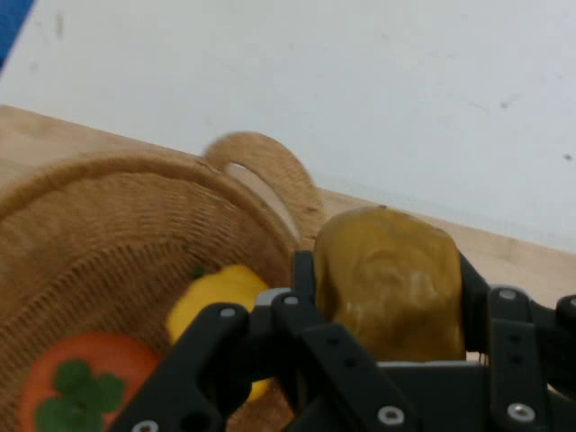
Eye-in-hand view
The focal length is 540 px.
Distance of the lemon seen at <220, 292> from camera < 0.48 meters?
yes
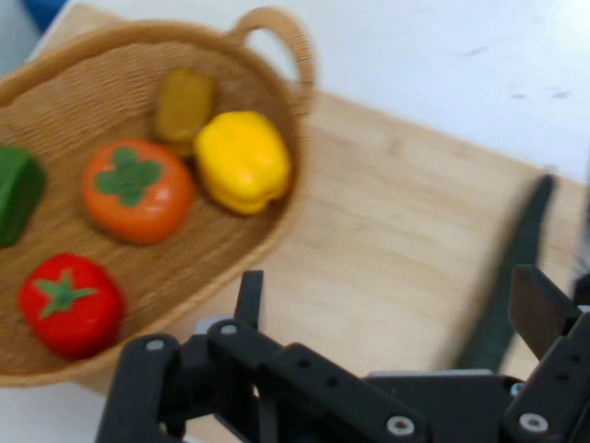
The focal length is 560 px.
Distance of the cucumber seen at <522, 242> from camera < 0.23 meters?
no
